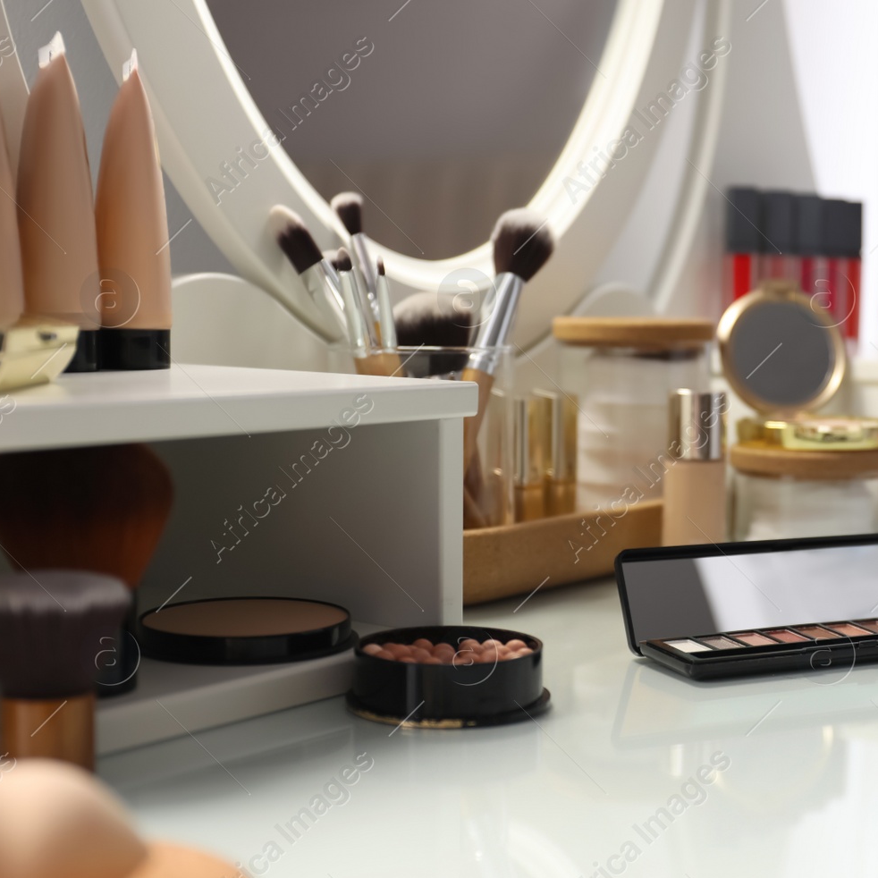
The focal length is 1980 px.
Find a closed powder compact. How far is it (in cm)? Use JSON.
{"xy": [246, 631], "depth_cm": 73.2}
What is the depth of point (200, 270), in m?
0.89
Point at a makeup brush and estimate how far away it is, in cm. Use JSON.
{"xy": [507, 289], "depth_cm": 87.8}
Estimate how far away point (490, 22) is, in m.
1.03
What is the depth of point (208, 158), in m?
0.87
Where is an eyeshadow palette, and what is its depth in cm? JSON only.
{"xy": [797, 605], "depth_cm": 81.0}
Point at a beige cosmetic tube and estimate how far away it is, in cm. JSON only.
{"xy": [59, 207], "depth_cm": 70.7}
